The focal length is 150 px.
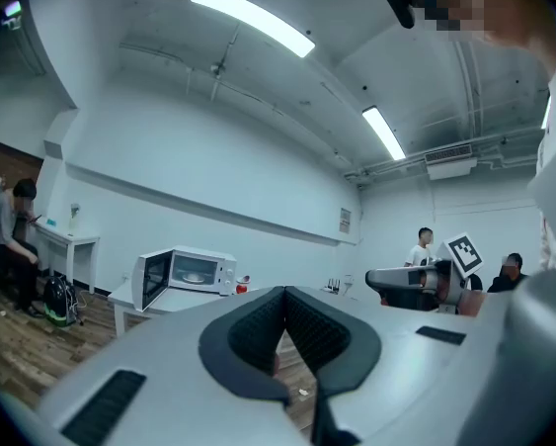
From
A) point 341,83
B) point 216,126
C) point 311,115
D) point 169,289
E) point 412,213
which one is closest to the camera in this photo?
point 169,289

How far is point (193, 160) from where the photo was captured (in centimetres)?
167.8

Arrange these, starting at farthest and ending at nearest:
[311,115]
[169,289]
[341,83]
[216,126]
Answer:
[311,115] > [216,126] > [341,83] > [169,289]

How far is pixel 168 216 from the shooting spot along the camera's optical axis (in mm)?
1646

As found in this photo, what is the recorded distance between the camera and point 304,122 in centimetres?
210.7

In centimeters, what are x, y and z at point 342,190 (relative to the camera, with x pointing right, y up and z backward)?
(149.9, 75.6, -326.0)

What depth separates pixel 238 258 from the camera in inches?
83.25

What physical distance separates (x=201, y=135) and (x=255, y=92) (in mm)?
990

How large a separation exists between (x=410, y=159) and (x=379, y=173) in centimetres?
71.8

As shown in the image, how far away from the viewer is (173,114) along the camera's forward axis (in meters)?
1.495

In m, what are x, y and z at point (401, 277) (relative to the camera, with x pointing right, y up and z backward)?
(0.175, -0.080, -0.170)

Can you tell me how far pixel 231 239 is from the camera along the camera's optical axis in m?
2.077

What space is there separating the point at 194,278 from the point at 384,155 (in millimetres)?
3715

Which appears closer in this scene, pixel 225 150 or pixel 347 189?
pixel 225 150

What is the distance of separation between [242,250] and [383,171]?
324.2 centimetres

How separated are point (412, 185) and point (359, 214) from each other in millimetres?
1470

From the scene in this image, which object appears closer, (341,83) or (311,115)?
(341,83)

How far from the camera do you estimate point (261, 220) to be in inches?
85.32

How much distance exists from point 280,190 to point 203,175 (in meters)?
1.173

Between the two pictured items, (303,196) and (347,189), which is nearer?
(303,196)

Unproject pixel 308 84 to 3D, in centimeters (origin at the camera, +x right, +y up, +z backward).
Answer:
(41.5, 191.6, -157.3)

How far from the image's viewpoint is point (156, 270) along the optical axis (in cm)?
61.6

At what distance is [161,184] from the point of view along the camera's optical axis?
148.7 centimetres
